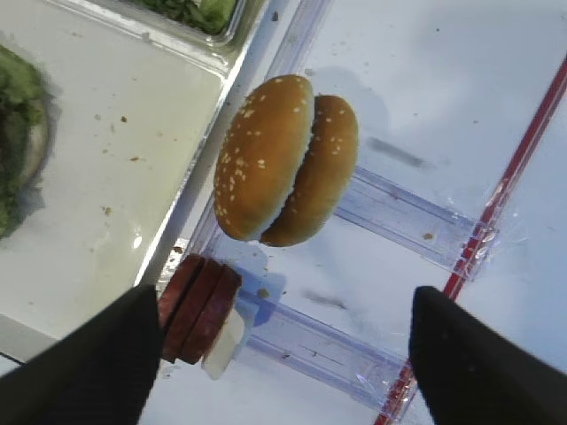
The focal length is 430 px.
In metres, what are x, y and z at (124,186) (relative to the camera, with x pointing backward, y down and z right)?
(-0.292, -0.009, -0.108)

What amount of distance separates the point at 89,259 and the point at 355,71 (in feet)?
0.721

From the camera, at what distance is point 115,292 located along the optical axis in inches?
11.72

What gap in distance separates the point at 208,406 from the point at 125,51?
0.248 m

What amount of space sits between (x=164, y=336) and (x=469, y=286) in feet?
0.662

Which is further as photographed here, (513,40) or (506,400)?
(513,40)

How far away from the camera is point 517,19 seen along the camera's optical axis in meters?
0.283

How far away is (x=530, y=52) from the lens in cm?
28.4

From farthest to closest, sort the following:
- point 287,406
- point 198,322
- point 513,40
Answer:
1. point 287,406
2. point 513,40
3. point 198,322

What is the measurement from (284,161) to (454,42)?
16.9cm

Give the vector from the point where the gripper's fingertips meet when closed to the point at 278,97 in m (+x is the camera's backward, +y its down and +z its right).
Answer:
(-0.077, -0.079, -0.003)

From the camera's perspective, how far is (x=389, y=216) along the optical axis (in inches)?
11.57

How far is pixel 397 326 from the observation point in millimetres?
300

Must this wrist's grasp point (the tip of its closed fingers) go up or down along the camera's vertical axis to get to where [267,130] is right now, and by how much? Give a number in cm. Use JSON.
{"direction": "up", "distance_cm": 6.3}

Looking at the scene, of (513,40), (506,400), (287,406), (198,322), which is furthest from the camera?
(287,406)

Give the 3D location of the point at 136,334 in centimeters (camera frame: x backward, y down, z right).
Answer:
(-10.2, 3.2, -3.5)

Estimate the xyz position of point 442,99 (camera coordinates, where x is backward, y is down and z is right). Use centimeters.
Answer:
(-28.7, -6.6, 10.3)

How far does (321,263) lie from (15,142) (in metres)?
0.208

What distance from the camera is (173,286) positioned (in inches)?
9.41

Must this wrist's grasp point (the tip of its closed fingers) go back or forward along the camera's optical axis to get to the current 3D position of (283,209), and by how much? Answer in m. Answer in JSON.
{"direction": "forward", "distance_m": 0.094}

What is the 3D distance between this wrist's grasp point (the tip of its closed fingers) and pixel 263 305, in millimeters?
186

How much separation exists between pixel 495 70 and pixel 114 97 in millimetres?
251

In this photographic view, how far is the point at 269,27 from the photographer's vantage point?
0.283m

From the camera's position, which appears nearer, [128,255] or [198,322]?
[198,322]

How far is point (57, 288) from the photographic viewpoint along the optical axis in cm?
29.8

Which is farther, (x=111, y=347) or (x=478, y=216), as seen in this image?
(x=478, y=216)

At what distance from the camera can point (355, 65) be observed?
286 mm
